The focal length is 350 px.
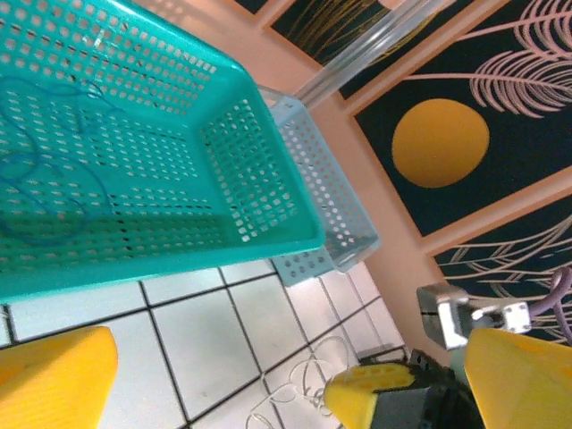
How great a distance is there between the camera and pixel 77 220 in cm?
29.3

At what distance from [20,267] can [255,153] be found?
0.266m

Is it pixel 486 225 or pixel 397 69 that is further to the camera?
pixel 397 69

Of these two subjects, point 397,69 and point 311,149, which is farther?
point 397,69

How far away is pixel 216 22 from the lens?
0.558 meters

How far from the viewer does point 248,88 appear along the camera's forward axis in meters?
0.445

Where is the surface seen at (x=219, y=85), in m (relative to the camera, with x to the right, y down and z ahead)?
(-0.082, -0.165, 0.443)

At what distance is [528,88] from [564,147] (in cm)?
12.1

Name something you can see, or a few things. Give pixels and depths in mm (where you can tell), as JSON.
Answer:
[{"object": "teal basket", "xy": [260, 161], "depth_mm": 430}, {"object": "blue cable", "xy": [34, 198]}]

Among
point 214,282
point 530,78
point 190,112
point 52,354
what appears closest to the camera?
point 52,354

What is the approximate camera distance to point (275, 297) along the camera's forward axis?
44.8cm

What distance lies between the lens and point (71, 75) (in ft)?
1.114

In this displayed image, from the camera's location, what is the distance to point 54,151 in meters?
0.307

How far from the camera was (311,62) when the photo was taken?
754 millimetres

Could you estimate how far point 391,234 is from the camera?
75.6 centimetres

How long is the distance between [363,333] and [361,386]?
1.124 feet

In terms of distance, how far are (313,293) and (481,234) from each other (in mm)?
370

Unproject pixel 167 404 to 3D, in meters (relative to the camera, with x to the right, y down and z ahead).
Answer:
(-0.093, 0.150, 0.279)
